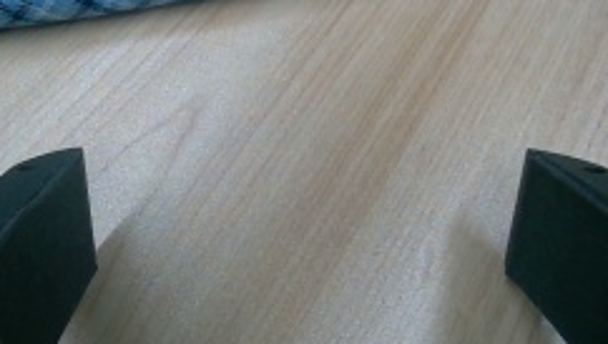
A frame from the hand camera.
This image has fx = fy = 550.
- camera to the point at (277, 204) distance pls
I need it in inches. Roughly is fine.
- approximately 5 in
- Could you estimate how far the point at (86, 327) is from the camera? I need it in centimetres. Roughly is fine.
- approximately 11 cm
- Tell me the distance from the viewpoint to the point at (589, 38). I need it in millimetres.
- approximately 156 mm
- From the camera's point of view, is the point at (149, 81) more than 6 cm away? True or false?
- true
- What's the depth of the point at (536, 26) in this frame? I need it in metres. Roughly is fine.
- approximately 0.16 m
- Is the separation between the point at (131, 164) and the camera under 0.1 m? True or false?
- false
